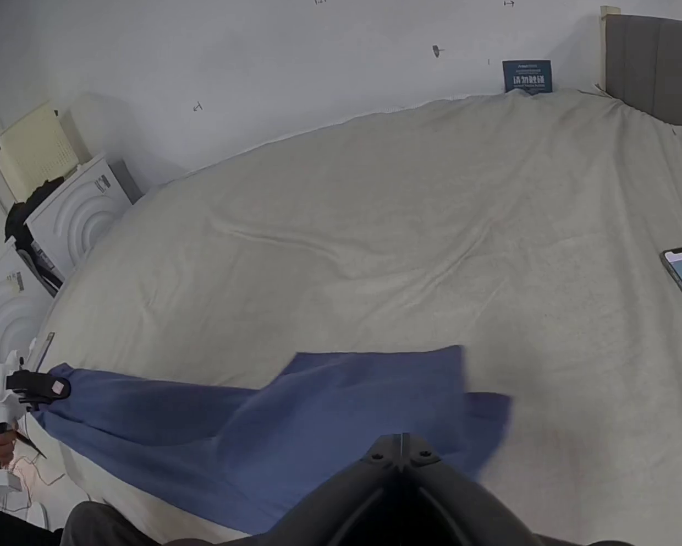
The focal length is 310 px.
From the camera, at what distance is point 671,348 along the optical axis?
16.2 centimetres

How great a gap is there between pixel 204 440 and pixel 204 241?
0.432m

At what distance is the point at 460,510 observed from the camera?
54mm

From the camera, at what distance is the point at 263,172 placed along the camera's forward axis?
0.800m

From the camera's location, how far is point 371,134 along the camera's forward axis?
0.760m

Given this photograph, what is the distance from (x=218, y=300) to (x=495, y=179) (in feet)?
1.498

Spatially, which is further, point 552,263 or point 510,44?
point 510,44

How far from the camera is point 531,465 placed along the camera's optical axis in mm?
166

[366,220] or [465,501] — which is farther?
[366,220]

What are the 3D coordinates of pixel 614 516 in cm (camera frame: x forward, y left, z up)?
(10.8, -18.0, -16.6)

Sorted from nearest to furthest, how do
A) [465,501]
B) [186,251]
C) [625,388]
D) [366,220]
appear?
[465,501], [625,388], [366,220], [186,251]

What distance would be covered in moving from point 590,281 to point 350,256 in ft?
0.950

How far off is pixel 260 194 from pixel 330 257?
349 millimetres

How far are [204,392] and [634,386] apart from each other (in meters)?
0.428

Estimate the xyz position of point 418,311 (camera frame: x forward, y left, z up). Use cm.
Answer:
(30.4, -7.8, -3.9)

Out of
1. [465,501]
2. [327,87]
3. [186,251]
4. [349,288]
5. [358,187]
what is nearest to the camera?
[465,501]

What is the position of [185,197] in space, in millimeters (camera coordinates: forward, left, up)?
(933, 507, 247)

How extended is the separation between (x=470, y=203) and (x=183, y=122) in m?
1.381

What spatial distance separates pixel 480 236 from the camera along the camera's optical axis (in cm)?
35.2

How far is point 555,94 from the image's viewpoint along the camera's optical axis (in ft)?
2.351

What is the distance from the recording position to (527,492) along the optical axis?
153 mm

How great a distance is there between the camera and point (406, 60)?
3.047ft

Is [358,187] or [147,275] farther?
[147,275]
